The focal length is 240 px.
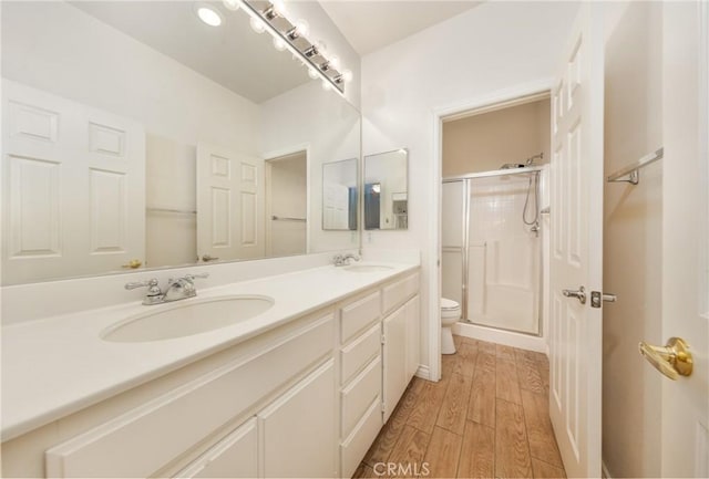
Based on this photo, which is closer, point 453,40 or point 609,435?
point 609,435

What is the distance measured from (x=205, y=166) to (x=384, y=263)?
4.15 feet

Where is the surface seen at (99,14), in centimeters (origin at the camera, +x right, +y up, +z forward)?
(-82, 72, 78)

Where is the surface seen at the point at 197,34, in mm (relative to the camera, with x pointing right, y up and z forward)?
(-663, 866, 1033)

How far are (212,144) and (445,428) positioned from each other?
1.86 metres

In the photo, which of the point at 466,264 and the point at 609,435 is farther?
the point at 466,264

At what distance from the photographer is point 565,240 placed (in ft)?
3.52

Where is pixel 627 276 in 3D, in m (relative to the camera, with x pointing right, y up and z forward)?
(1.05, -0.14, 0.94)

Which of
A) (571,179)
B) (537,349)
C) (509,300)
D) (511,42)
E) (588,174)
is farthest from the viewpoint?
(509,300)

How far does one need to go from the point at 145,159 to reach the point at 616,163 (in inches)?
72.9

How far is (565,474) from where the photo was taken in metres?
1.07

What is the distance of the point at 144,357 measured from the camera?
0.45 meters

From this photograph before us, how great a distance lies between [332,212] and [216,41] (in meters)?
1.12

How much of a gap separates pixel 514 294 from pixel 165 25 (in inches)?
126

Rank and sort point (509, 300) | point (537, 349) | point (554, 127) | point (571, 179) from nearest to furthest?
point (571, 179) < point (554, 127) < point (537, 349) < point (509, 300)

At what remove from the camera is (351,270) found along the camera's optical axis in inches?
67.9

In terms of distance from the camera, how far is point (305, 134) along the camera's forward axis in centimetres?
160

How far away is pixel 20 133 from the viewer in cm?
65

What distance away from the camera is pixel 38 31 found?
0.68 metres

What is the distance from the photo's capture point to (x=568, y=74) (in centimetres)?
104

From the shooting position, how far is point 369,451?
1.20 metres

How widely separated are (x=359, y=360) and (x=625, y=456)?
105cm

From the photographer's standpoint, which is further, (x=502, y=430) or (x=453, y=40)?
(x=453, y=40)
